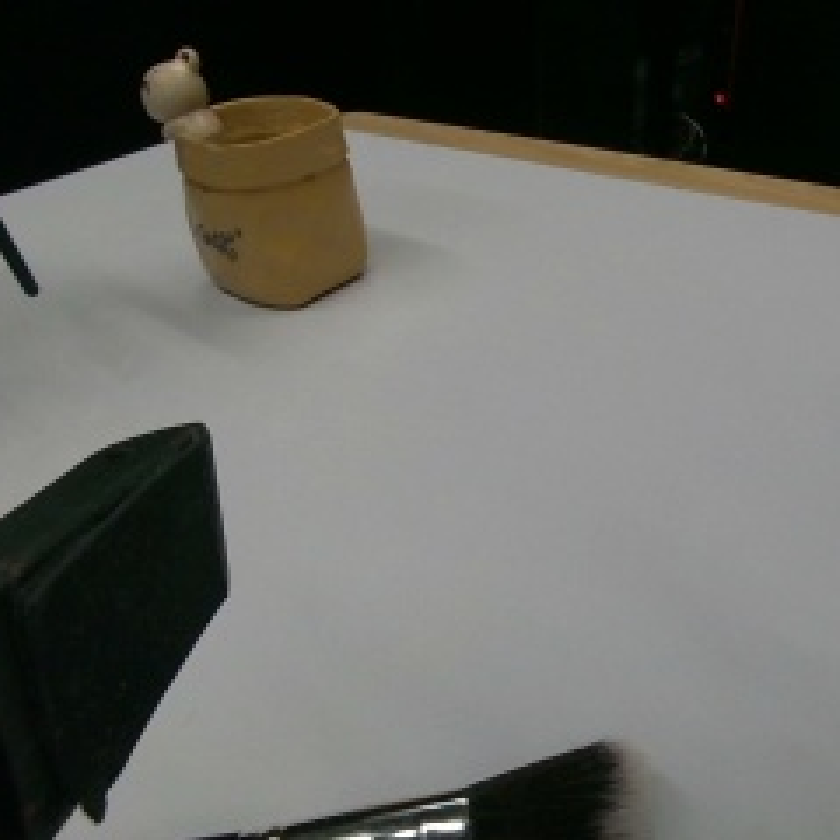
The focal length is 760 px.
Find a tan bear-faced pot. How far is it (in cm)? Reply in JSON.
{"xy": [271, 197], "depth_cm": 32.1}
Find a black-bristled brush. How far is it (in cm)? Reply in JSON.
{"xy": [519, 799], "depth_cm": 14.6}
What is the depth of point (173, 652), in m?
0.081
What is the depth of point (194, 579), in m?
0.085
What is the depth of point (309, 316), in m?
0.344
